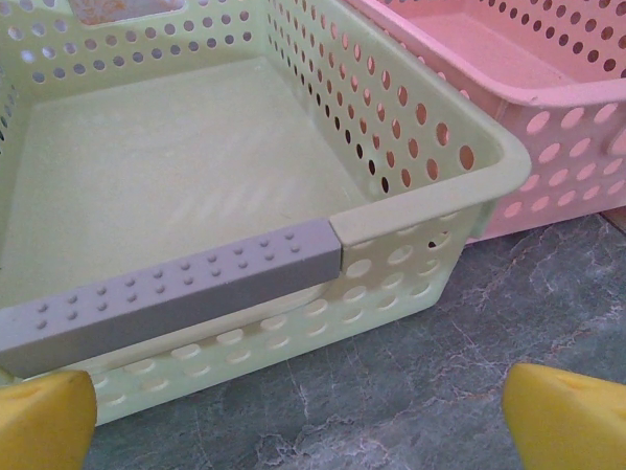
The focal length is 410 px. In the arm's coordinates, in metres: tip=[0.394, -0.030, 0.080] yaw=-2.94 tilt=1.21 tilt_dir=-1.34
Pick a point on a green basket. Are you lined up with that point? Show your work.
Green basket: pixel (417, 194)
Where the gripper would land if it went straight down: (312, 463)
Error right in the image ≈ 0.033 m
Error up in the image ≈ 0.043 m
Image right, in the arm's axes = (cos(yaw), sin(yaw)) = (cos(-2.94), sin(-2.94)) = (-0.980, -0.200)
Image up, in the arm's axes = (-sin(yaw), cos(yaw)) = (0.200, -0.980)
Move = error right × image right + error up × image up = 0.033 × (-0.980, -0.200) + 0.043 × (0.200, -0.980) = (-0.024, -0.049) m
New position = tip + move = (0.394, -0.030) + (-0.024, -0.049) = (0.370, -0.079) m
Distance to move = √((-0.024)² + (-0.049)²) = 0.055 m
Lined up (within 0.02 m)? 0.055 ≥ 0.02, so no
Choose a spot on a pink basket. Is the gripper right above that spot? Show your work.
Pink basket: pixel (584, 99)
Where the gripper would land if it went straight down: (312, 463)
Error right in the image ≈ 0.092 m
Error up in the image ≈ 0.078 m
Image right, in the arm's axes = (cos(yaw), sin(yaw)) = (cos(-2.94), sin(-2.94)) = (-0.980, -0.200)
Image up, in the arm's axes = (-sin(yaw), cos(yaw)) = (0.200, -0.980)
Move = error right × image right + error up × image up = 0.092 × (-0.980, -0.200) + 0.078 × (0.200, -0.980) = (-0.075, -0.095) m
New position = tip + move = (0.394, -0.030) + (-0.075, -0.095) = (0.319, -0.125) m
Distance to move = √((-0.075)² + (-0.095)²) = 0.121 m
Lined up (within 0.02 m)? 0.121 ≥ 0.02, so no
